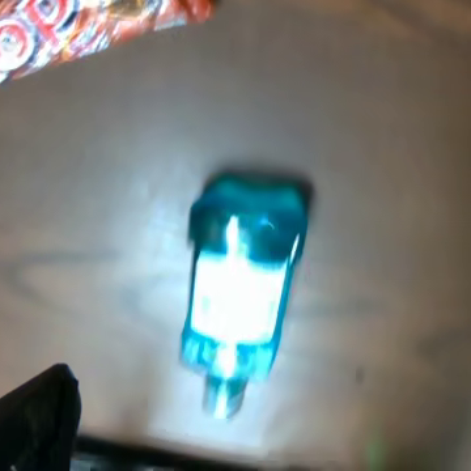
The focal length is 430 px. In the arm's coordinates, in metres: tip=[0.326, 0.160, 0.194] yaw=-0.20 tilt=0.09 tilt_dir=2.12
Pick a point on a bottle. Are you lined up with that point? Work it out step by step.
Bottle: pixel (249, 213)
Going straight down, the gripper lands at: (284, 178)
Error right in the image: about -0.022 m
Error up in the image: about -0.018 m
Image right, in the arm's axes = (cos(yaw), sin(yaw)) = (cos(-0.20), sin(-0.20)) = (0.980, -0.199)
Image up, in the arm's axes = (-sin(yaw), cos(yaw)) = (0.199, 0.980)
Move = error right * image right + error up * image up = -0.022 * (0.980, -0.199) + (-0.018) * (0.199, 0.980) = (-0.025, -0.013) m
Goal = tip + move = (0.326, 0.160) + (-0.025, -0.013) = (0.301, 0.147) m
Length of the move = sqrt((-0.025)^2 + (-0.013)^2) = 0.028 m
Lined up (within 0.02 m)? 0.028 >= 0.02, so no
